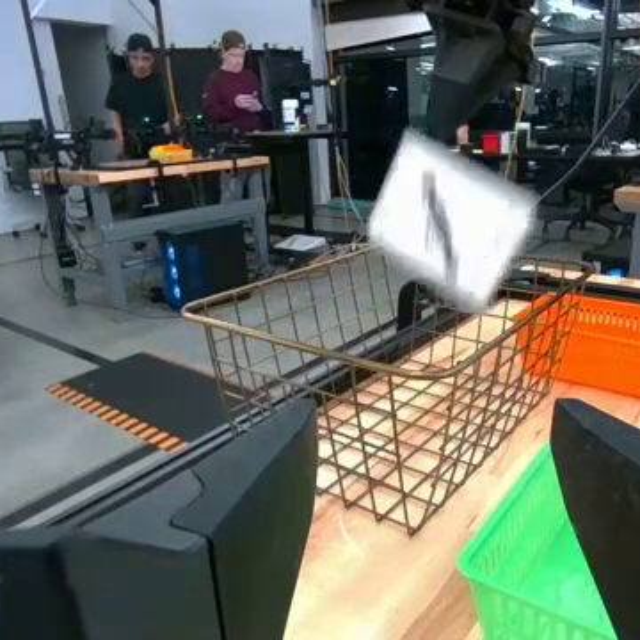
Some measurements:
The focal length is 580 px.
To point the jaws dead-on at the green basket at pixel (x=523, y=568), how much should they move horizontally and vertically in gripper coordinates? 6.3 centimetres right, 17.7 centimetres down
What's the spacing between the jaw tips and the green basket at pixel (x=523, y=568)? approx. 24.2 centimetres
